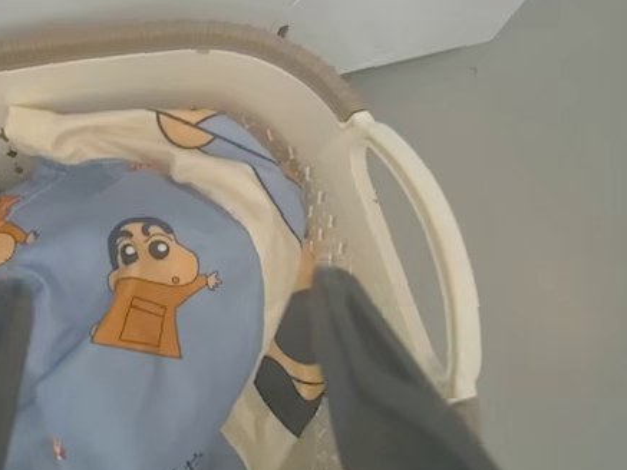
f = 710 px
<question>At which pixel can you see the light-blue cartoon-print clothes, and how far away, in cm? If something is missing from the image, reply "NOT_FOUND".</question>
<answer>121,410, 23 cm</answer>
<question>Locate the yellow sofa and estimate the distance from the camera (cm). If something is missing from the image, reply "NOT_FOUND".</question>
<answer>NOT_FOUND</answer>
